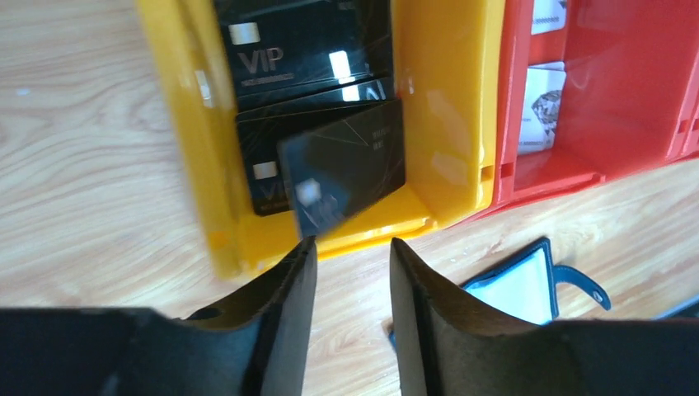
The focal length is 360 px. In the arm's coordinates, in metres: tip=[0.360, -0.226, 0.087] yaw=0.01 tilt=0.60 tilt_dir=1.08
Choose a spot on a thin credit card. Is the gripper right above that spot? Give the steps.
Thin credit card: at (268, 124)
Where the gripper would land: (331, 212)
Offset right in the picture ≈ -0.026 m
Offset up in the picture ≈ 0.041 m
Picture right, in the arm's axes = (cos(yaw), sin(yaw)) = (cos(0.01), sin(0.01)) = (1.000, 0.010)
Picture up, in the arm's axes = (-sin(yaw), cos(yaw)) = (-0.010, 1.000)
Move = offset right × picture right + offset up × picture up = -0.026 × (1.000, 0.010) + 0.041 × (-0.010, 1.000) = (-0.026, 0.041) m
New position = tip + move = (0.360, -0.226) + (-0.026, 0.041) = (0.334, -0.185) m
Distance to move = √((-0.026)² + 0.041²) = 0.049 m
Lined up (within 0.02 m)? 0.049 ≥ 0.02, so no
